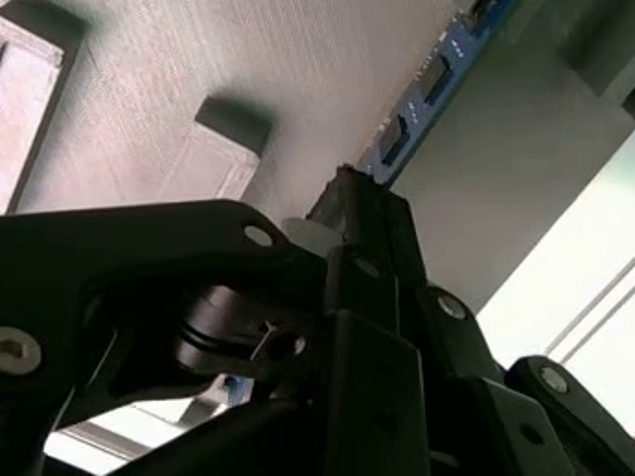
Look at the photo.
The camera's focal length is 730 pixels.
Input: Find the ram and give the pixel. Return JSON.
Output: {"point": [472, 37]}
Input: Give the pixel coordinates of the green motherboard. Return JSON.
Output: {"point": null}
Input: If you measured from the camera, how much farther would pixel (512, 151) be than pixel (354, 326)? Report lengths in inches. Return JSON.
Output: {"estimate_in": 3.0}
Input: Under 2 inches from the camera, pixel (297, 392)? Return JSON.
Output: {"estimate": false}
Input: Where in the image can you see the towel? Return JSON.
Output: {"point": null}
